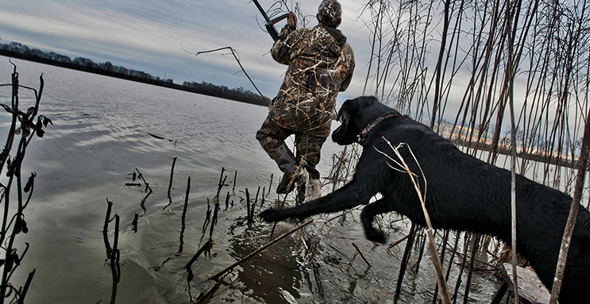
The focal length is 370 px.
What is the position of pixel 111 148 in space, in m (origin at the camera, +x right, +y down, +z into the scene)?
(-3.14, -0.06, 6.91)

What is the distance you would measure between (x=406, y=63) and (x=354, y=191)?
7.83 ft

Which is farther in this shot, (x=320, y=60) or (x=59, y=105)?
(x=59, y=105)

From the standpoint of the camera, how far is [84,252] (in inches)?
121

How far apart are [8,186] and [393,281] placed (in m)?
3.18

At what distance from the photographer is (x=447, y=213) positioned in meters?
2.36

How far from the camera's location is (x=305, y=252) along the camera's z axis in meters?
3.89

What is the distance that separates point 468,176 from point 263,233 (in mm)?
2621

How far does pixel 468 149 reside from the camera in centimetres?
340

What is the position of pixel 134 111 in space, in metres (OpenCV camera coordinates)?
(-5.39, -1.38, 13.49)

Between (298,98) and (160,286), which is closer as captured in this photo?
(160,286)

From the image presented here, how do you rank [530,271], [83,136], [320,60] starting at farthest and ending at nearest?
[83,136]
[320,60]
[530,271]

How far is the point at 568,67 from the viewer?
2530 mm

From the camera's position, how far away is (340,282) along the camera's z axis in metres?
3.34

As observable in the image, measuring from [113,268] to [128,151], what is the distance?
4.73 m

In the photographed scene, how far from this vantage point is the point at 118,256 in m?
2.69

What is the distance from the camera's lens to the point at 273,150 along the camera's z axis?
4.37 m

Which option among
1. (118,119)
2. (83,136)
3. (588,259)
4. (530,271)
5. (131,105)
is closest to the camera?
(588,259)

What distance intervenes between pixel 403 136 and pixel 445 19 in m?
0.90

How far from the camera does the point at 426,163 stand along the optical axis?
8.48 ft

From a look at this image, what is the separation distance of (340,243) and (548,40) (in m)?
3.06

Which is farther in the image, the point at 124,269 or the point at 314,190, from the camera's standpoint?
the point at 314,190

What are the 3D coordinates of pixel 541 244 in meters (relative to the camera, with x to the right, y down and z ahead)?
(1.41, 0.53, 1.93)
